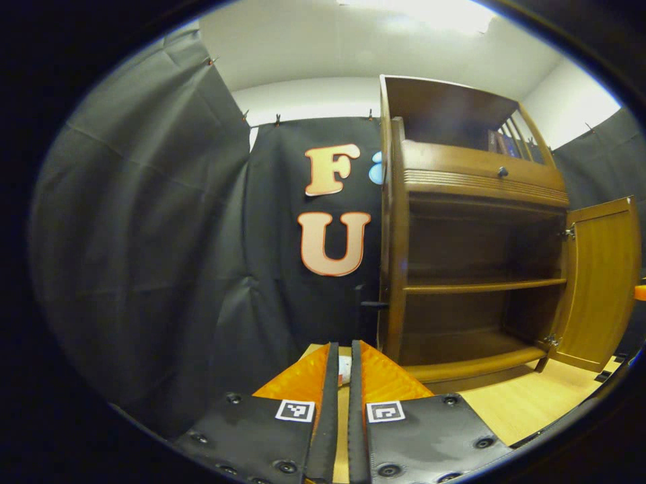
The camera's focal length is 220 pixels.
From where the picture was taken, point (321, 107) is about 43.0 in away.
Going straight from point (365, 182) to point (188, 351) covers 42.3 in.
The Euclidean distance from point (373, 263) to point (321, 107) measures 43.0 in.
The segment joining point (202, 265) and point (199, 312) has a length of 7.9 in.
